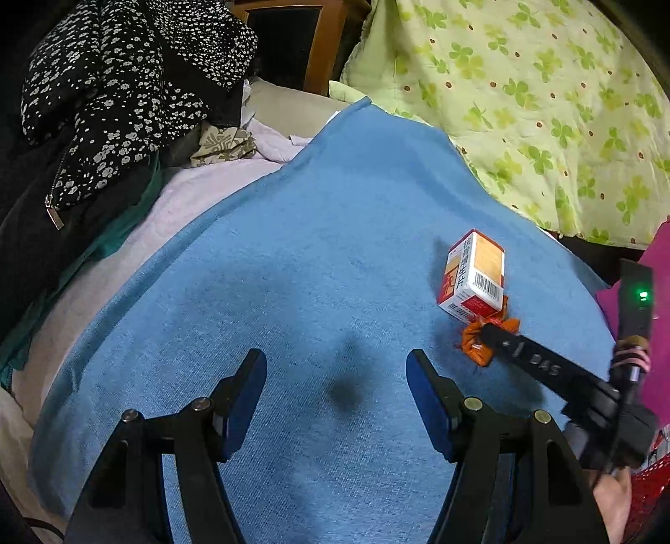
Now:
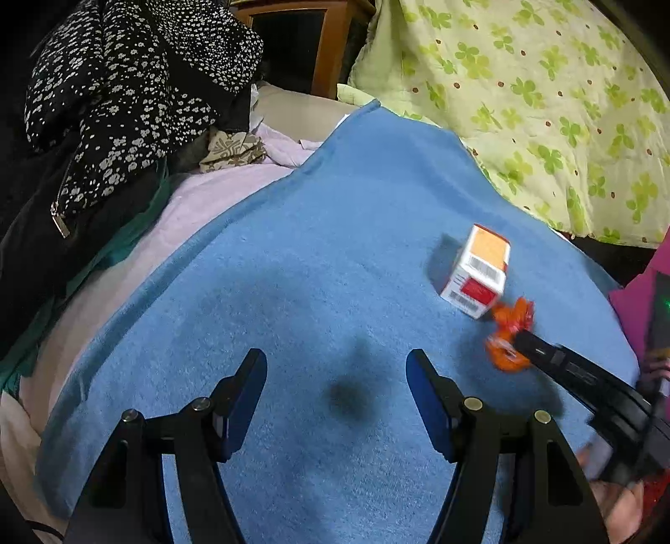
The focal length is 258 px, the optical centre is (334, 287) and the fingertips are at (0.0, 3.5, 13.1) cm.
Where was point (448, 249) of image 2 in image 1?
[439, 247]
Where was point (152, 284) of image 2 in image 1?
[143, 275]
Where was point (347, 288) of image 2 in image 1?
[337, 282]
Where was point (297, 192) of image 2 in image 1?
[288, 187]
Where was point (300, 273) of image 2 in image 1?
[290, 267]
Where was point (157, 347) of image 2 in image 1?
[148, 337]
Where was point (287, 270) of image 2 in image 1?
[277, 264]
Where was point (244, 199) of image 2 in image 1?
[234, 193]
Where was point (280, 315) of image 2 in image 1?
[269, 307]
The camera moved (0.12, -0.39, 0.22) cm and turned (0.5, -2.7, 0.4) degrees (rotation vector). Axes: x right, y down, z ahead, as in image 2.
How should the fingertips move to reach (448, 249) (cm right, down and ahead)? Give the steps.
Same point in image 1: (439, 247)
Lens distortion: small
With the camera's turn undone = (439, 247) rotated by (-0.5, 2.7, -0.4) degrees = (453, 248)
Parallax in x = 453 − 448 = 5 px, too small to triangulate
Estimated depth ≈ 28.2 cm
Right of the camera ≈ 13.5 cm
Down from the camera ≈ -4.5 cm
From the fingertips = (right, down, depth) − fingertips = (13.5, -4.5, 28.2) − (0.0, 3.5, 13.1) = (13.5, -8.0, 15.1) cm
Would the fingertips close on that exact spot? no
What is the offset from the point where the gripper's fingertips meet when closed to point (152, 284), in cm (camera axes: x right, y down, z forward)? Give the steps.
Same point in image 1: (143, 275)
Lens distortion: too large to triangulate
Estimated depth ≈ 18.0 cm
Right of the camera ≈ -15.6 cm
Down from the camera ≈ -0.3 cm
From the fingertips = (right, down, depth) − fingertips = (-15.6, -0.3, 18.0) − (0.0, 3.5, 13.1) = (-15.6, -3.8, 4.9) cm
Would the fingertips close on that exact spot? no
